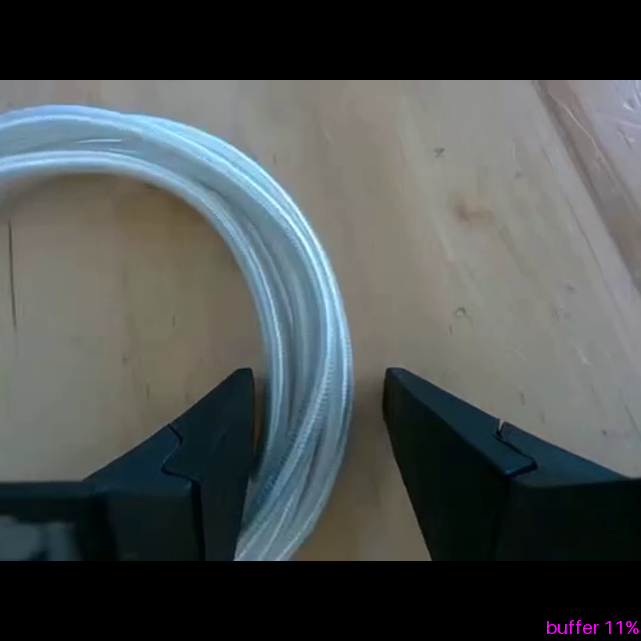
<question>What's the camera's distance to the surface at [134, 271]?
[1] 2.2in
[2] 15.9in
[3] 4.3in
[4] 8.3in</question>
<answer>3</answer>
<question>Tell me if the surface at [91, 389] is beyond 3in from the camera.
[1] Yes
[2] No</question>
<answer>1</answer>
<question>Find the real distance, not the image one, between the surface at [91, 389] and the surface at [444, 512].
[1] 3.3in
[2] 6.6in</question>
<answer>1</answer>
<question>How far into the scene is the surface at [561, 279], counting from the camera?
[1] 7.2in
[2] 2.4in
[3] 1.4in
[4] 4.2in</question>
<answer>4</answer>
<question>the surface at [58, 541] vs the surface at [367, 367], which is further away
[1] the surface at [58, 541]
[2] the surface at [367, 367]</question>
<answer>2</answer>
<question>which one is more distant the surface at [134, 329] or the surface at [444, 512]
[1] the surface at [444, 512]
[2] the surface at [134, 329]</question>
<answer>2</answer>
